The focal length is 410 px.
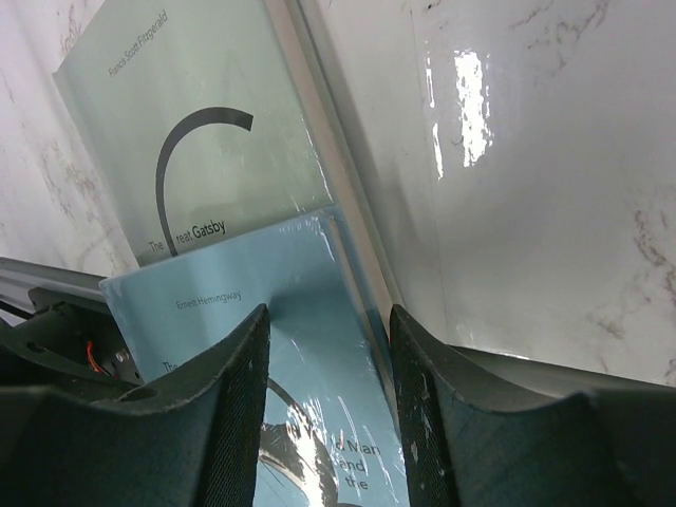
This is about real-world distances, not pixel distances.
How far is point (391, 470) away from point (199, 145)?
0.479 feet

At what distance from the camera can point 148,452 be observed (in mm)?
52

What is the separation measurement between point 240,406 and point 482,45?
0.368 feet

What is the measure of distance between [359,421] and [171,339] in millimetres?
96

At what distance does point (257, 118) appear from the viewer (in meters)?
0.151

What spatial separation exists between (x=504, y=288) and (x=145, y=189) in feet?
0.544

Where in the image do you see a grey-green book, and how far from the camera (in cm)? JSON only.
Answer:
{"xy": [202, 148], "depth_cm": 16.9}

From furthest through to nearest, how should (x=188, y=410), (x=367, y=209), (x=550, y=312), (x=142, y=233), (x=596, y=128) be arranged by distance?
(x=142, y=233) → (x=367, y=209) → (x=550, y=312) → (x=596, y=128) → (x=188, y=410)

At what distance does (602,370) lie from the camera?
0.127 meters

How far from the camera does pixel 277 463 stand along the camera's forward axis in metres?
0.178

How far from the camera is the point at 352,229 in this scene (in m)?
0.147

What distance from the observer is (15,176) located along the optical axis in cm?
35.0

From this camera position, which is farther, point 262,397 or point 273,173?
point 273,173

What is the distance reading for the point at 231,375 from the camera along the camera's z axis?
88 mm

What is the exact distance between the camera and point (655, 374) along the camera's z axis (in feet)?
0.389

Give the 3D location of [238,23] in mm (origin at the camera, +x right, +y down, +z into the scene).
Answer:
(-34, -80, 142)

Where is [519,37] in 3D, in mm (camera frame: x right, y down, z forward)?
(48, -56, 106)

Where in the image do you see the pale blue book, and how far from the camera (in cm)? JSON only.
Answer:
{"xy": [285, 359], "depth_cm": 15.5}

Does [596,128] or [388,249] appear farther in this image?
[388,249]
